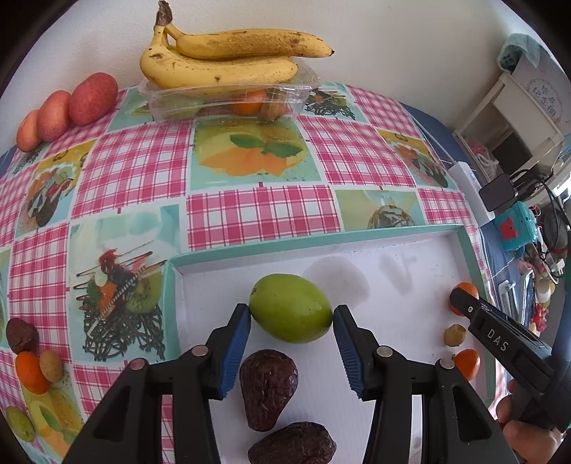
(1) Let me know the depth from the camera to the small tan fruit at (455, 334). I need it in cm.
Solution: 15.4 cm
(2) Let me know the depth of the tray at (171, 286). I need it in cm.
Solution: 11.6 cm
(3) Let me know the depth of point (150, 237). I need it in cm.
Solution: 14.2 cm
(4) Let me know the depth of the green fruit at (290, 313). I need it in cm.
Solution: 11.0 cm
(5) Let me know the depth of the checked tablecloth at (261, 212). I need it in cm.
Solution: 16.7 cm
